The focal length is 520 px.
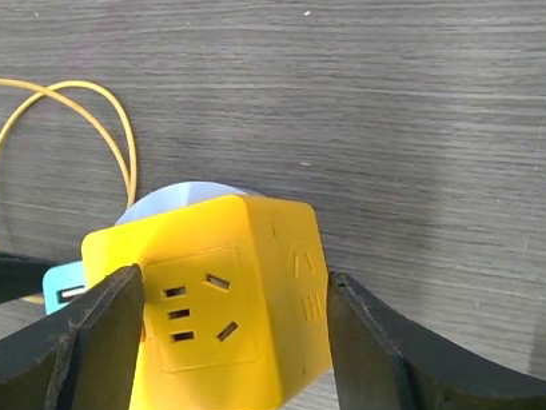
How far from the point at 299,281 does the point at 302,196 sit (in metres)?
0.08

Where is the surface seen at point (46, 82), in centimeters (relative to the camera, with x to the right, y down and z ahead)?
(-12.3, -6.6, 27.8)

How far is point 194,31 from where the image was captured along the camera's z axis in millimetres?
246

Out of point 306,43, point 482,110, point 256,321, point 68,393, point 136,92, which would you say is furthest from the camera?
point 136,92

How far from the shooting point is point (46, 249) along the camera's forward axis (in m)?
0.28

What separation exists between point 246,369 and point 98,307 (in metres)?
0.04

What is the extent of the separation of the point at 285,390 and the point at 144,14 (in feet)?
0.65

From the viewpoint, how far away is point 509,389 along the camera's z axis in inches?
2.69

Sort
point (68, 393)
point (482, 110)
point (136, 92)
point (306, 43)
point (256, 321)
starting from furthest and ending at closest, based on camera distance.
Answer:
1. point (136, 92)
2. point (306, 43)
3. point (482, 110)
4. point (256, 321)
5. point (68, 393)

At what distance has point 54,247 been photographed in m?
0.28

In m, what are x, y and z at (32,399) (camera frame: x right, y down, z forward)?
(-0.033, 0.027, 0.070)

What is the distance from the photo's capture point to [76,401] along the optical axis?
8.7 centimetres

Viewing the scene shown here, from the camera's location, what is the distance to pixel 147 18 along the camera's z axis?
0.836ft

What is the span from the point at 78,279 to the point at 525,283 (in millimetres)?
162

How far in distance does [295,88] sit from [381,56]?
0.123 ft

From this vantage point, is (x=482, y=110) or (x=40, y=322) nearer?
(x=40, y=322)

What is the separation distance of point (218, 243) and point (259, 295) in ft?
0.06

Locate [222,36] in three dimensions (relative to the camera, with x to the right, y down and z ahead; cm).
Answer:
(-2.3, -7.7, 24.1)

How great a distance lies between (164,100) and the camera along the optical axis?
0.825 ft

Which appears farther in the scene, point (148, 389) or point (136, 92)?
point (136, 92)

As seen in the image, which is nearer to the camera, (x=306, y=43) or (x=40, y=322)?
(x=40, y=322)

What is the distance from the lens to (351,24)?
220mm

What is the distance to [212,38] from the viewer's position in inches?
9.54
